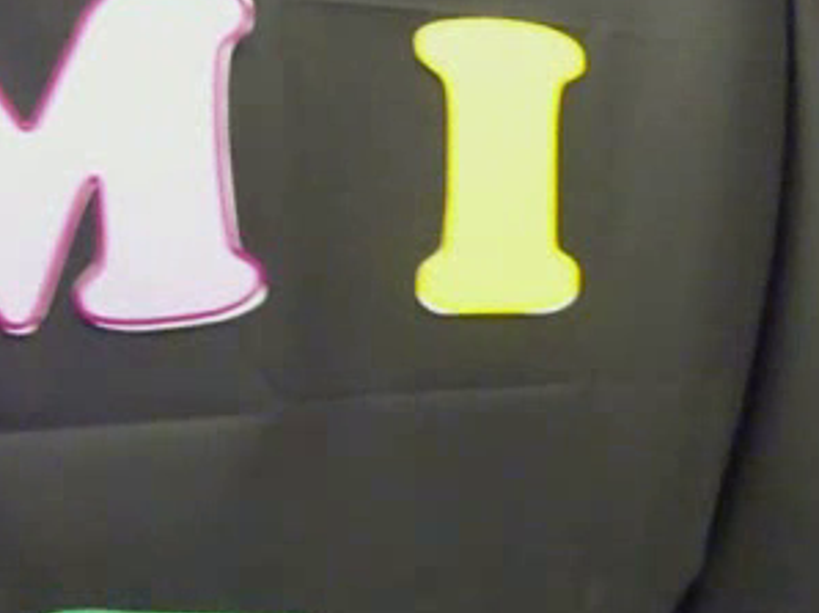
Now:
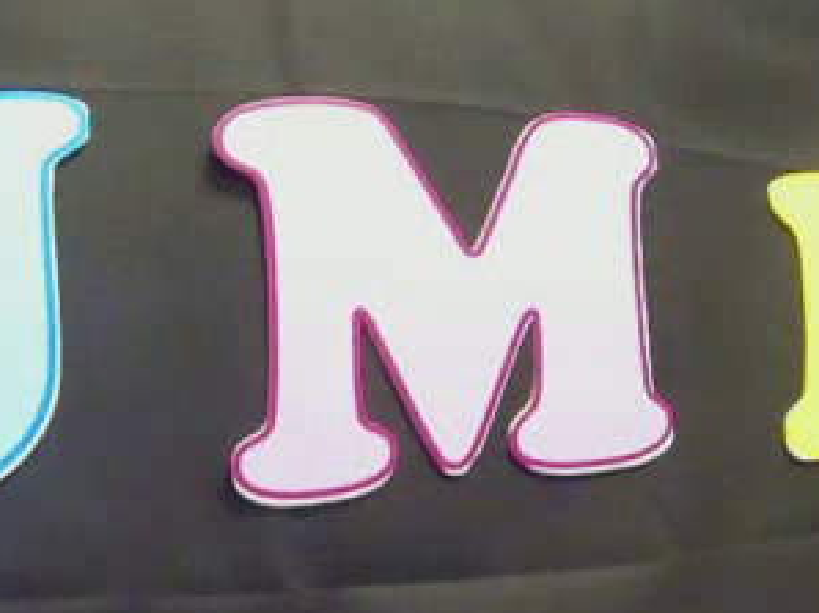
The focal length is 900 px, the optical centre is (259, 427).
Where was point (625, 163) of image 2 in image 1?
[213, 23]
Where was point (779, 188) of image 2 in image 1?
[431, 35]
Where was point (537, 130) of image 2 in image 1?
[109, 0]
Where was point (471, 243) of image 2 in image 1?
[26, 118]
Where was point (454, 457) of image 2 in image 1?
[18, 319]
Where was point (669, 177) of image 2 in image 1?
[274, 32]
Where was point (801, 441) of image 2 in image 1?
[436, 295]
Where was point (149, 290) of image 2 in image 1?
out of view
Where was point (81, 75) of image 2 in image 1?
out of view
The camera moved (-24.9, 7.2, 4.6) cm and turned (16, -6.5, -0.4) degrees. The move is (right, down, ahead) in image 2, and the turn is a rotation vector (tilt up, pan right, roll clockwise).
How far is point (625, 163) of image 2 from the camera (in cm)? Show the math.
In image 1: (213, 23)
Lens distortion: too large to triangulate
Depth ≈ 65.0 cm
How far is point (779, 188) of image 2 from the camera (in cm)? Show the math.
In image 1: (431, 35)
Lens distortion: too large to triangulate
Depth ≈ 67.5 cm
